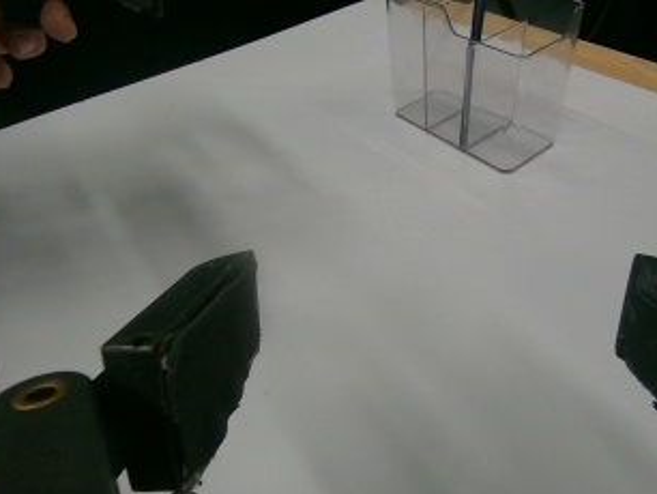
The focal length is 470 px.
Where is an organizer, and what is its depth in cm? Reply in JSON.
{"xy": [479, 89], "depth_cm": 30.9}
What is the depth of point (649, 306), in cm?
8.1
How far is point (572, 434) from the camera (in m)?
0.205
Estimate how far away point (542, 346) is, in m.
0.237
